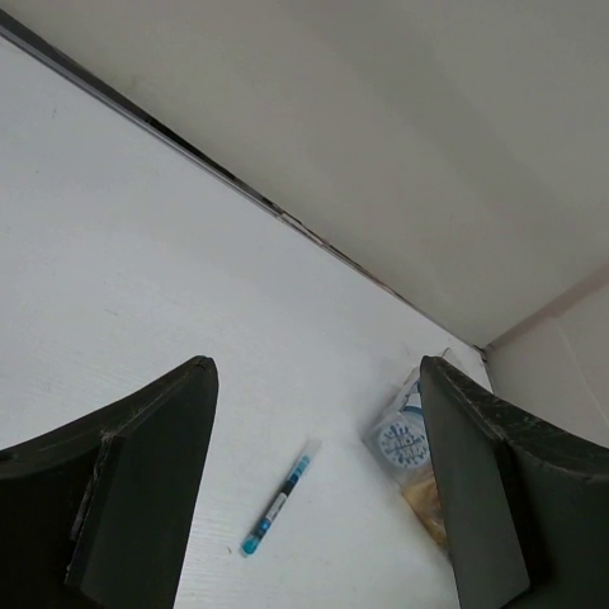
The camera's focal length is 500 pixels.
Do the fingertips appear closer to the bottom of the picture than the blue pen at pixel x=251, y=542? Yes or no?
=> No
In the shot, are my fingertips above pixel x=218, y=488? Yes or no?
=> Yes
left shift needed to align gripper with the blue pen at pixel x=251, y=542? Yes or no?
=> Yes
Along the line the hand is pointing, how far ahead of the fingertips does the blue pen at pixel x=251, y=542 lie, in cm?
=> 1.9 cm
